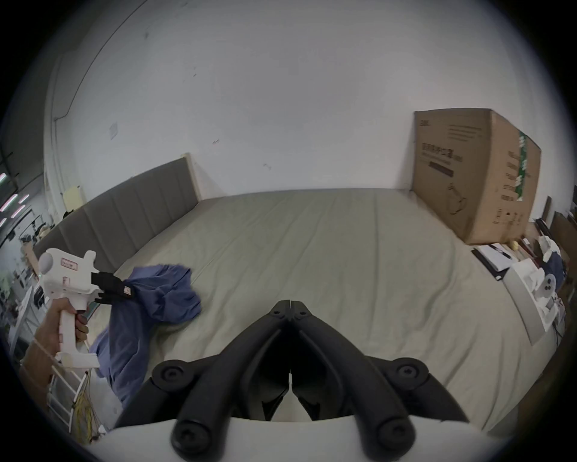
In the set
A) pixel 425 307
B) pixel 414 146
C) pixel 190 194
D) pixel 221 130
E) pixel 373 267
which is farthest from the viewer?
pixel 190 194

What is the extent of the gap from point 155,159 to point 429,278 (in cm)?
185.5

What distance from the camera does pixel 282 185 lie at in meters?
1.065

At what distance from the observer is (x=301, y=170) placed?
39.06 inches

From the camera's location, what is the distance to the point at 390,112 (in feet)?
2.283

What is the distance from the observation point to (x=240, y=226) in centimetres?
71.3

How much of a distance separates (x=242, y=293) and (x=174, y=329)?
200 mm

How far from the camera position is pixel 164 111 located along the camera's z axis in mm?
866

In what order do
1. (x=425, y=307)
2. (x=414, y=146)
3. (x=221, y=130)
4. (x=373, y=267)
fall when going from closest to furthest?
(x=425, y=307) < (x=373, y=267) < (x=414, y=146) < (x=221, y=130)

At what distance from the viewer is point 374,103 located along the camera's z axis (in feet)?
2.273

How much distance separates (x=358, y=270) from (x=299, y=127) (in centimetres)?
82.8

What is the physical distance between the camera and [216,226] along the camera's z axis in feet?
2.435

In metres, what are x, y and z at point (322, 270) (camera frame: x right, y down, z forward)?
(0.091, 0.102, 0.434)

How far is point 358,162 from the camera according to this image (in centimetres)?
90.0

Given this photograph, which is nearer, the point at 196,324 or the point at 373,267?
the point at 196,324

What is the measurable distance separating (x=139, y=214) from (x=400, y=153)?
151.0cm

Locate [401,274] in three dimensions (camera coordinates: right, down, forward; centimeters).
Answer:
(29.4, 11.2, 37.3)

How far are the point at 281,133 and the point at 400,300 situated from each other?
974 millimetres

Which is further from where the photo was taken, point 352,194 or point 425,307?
point 352,194

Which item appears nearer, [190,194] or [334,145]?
[334,145]

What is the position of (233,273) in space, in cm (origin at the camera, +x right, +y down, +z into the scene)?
(-15.5, 12.1, 46.3)

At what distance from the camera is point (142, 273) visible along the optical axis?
48.9 cm

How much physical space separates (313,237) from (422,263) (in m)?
0.355
